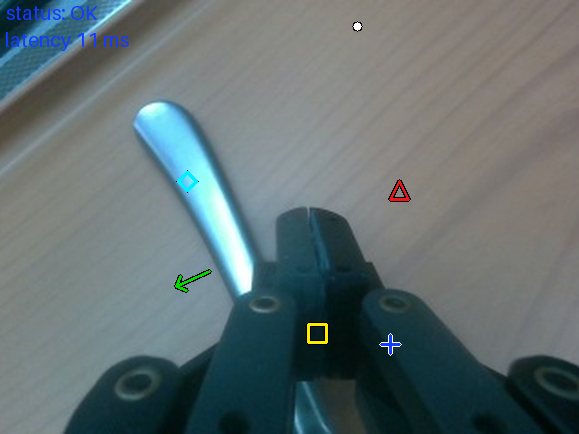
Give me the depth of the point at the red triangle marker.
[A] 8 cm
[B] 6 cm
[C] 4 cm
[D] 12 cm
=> D
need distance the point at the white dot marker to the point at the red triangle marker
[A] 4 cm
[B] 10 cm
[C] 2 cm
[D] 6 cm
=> D
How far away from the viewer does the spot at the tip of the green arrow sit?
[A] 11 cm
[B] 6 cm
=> A
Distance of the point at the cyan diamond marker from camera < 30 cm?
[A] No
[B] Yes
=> B
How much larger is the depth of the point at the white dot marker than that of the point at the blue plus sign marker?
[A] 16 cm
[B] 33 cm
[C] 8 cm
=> C
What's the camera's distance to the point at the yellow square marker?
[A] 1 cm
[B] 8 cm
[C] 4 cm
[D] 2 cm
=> B
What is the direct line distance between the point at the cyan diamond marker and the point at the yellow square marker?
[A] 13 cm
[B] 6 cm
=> B
